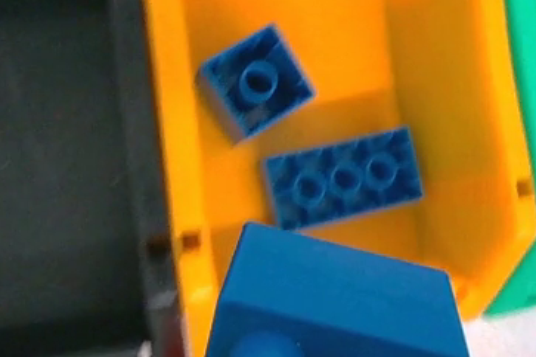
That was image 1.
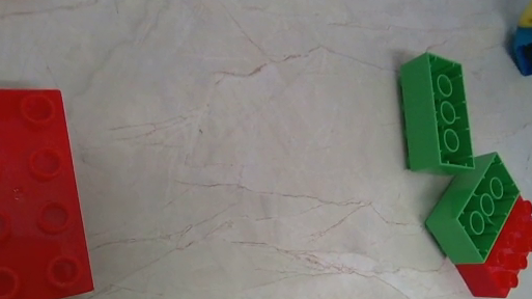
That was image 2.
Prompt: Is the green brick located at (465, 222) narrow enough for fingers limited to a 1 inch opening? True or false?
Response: false

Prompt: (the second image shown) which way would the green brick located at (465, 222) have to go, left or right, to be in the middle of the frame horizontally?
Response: left

